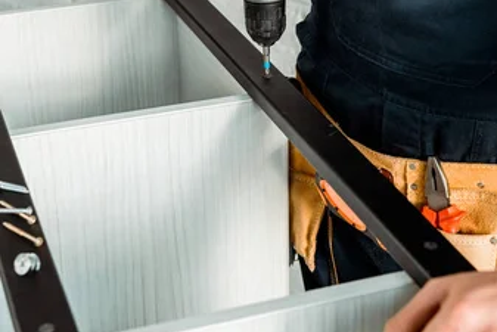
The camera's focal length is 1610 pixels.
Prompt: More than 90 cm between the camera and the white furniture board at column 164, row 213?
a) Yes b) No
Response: a

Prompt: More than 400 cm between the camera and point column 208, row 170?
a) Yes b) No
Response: b

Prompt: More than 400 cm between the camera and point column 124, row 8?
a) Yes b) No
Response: b

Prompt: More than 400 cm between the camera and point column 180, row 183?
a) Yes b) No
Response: b

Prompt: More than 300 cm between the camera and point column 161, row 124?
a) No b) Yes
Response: a

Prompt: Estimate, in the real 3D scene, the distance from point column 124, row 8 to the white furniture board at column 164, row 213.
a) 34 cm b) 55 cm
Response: a

